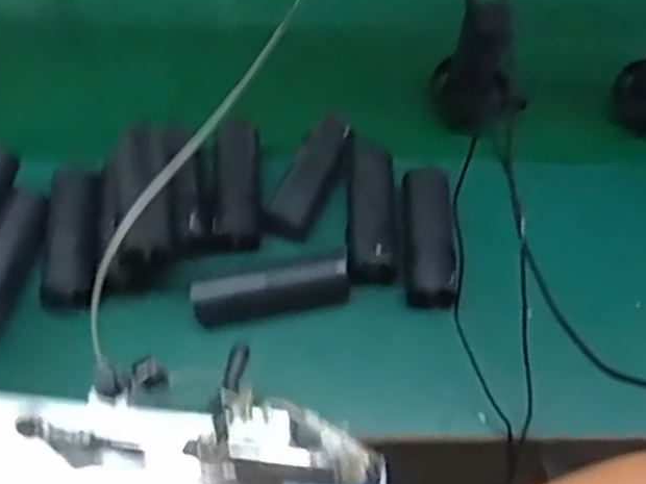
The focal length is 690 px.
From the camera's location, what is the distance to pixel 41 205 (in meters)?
0.75

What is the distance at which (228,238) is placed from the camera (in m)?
0.76

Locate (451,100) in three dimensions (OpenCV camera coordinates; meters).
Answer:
(0.167, -0.184, 0.888)

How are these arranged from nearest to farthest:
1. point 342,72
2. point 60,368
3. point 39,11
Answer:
point 60,368 → point 342,72 → point 39,11

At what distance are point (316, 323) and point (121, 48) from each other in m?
0.95

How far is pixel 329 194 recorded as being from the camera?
2.624ft

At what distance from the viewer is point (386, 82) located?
942mm

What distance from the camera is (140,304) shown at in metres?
0.72

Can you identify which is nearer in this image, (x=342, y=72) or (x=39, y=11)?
(x=342, y=72)

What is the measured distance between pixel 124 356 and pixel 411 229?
12.75 inches

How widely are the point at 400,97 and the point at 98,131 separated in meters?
0.90

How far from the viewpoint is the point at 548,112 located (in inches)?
34.56

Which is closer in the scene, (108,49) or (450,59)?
(450,59)

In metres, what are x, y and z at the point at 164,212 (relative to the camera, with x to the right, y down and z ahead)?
(-0.166, -0.031, 0.741)

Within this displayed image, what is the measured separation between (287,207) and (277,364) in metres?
0.17

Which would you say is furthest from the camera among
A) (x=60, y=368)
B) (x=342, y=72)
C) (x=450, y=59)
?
(x=342, y=72)

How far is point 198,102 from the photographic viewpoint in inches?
58.86

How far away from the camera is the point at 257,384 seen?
2.352 ft

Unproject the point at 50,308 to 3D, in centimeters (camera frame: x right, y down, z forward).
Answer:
(-27.9, 6.9, 73.2)

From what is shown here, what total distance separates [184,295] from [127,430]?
0.20 meters

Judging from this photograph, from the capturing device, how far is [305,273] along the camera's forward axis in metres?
0.73

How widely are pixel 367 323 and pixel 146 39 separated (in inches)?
37.02

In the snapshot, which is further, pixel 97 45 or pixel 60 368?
pixel 97 45
